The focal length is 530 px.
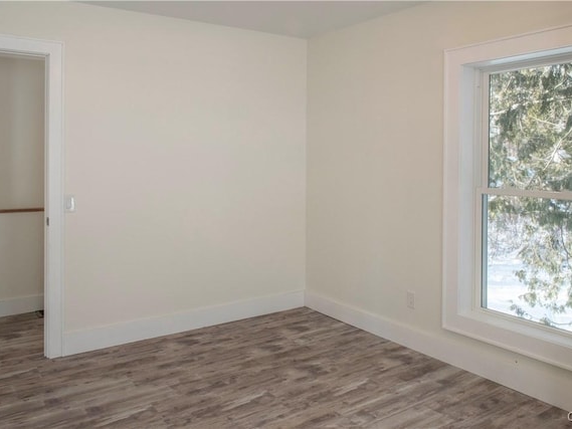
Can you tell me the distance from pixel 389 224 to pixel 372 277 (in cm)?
47

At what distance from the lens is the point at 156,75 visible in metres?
3.88

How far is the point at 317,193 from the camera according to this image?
462cm

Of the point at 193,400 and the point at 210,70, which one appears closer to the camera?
the point at 193,400

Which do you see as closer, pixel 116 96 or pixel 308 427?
pixel 308 427

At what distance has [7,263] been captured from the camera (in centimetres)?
459

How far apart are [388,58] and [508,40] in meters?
0.98

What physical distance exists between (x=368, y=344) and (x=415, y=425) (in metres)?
1.17

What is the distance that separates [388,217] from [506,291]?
0.98 meters

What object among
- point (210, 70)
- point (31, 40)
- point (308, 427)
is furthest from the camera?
point (210, 70)

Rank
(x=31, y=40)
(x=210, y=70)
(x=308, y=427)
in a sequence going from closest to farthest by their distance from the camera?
(x=308, y=427) < (x=31, y=40) < (x=210, y=70)

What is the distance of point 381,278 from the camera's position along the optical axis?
4.01 meters

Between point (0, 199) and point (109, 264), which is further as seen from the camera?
point (0, 199)

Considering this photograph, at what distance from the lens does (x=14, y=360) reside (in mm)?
3539

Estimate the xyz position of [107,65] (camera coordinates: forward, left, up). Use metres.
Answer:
(3.68, 1.25, 1.04)

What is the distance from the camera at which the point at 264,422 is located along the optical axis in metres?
2.71

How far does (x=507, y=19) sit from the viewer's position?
3.04 metres

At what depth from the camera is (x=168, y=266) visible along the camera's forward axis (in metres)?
4.05

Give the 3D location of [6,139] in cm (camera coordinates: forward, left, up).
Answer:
(476, 252, 68)

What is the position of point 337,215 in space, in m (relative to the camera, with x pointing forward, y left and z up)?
(4.41, -0.43, -0.01)

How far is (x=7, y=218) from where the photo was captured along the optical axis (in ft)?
15.0

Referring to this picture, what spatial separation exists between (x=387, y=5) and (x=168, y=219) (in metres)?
2.20

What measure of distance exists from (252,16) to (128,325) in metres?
2.45
